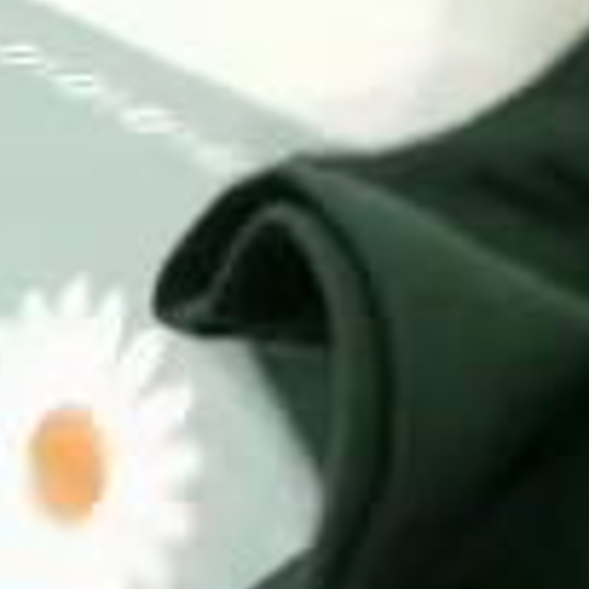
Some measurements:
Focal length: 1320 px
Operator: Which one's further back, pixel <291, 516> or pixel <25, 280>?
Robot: pixel <25, 280>
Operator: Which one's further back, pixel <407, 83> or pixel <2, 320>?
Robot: pixel <2, 320>
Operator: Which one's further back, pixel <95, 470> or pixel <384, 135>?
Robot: pixel <95, 470>
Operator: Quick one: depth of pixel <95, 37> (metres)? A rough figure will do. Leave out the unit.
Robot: 0.43
